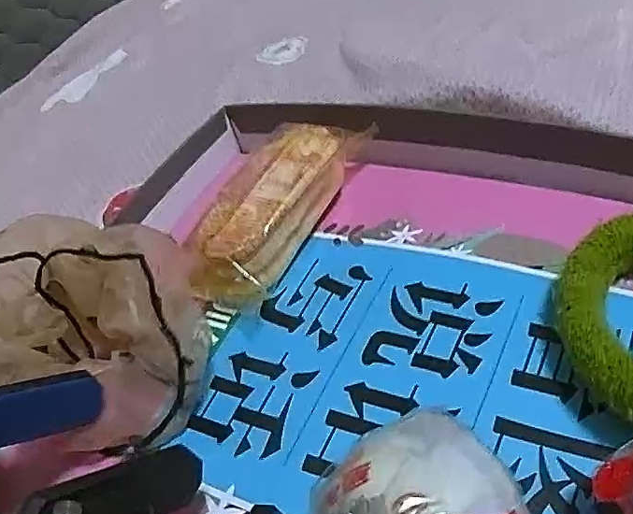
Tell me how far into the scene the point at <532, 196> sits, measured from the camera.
Roughly 22.3 cm.
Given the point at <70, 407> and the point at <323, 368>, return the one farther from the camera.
The point at <323, 368>.
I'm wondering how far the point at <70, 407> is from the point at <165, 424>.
Roughly 3.3 cm.
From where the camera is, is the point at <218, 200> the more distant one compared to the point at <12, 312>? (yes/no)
Yes.
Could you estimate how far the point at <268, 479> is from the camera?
Roughly 16.7 cm.
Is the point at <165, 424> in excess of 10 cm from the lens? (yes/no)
Yes.
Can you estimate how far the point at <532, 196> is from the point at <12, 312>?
Roughly 20.2 cm.
